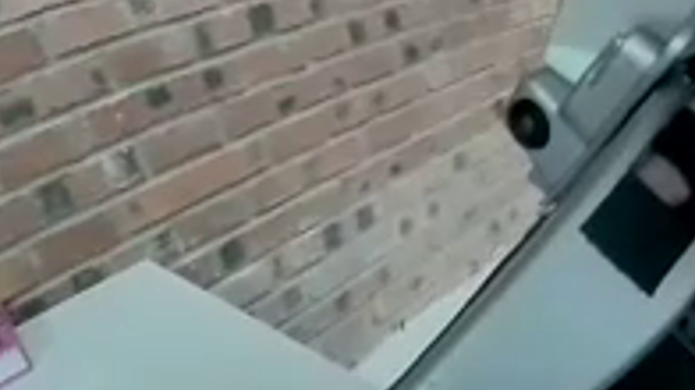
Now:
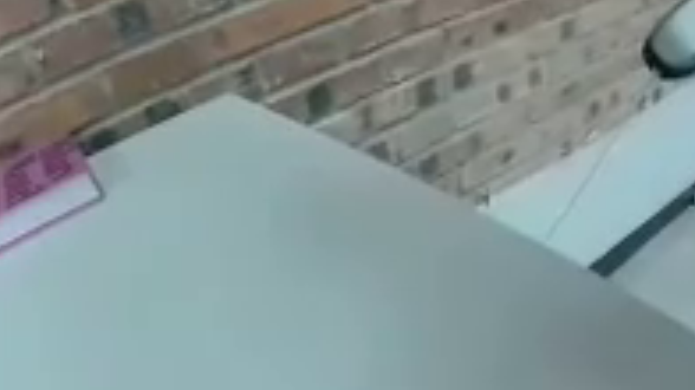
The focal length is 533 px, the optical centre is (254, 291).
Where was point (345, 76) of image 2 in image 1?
[254, 231]
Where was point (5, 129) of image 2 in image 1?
out of view
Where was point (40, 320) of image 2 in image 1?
out of view
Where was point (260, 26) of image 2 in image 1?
[172, 195]
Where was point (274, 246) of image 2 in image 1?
out of view
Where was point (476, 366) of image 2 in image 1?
out of view
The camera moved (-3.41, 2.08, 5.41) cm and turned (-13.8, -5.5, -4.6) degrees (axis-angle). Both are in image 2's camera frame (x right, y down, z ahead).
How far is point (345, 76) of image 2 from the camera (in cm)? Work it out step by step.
Same point in image 1: (254, 231)
Lens distortion: too large to triangulate
Depth by eye ~ 68.4 cm
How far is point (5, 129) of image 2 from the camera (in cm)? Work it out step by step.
Same point in image 1: out of view, so can't triangulate
Depth by eye ~ 53.0 cm
